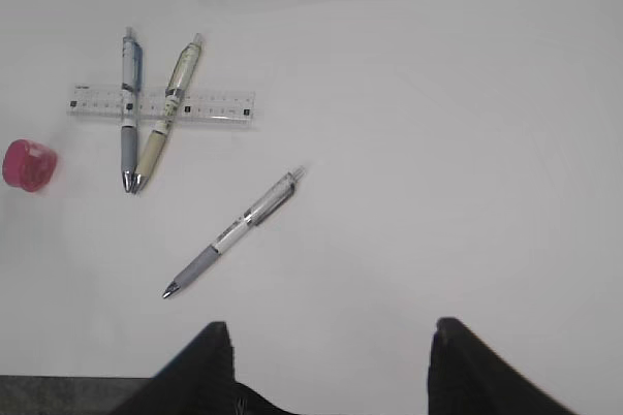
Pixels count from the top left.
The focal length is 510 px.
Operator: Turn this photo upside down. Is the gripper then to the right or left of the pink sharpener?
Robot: left
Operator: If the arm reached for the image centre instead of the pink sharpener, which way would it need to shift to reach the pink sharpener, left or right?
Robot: left
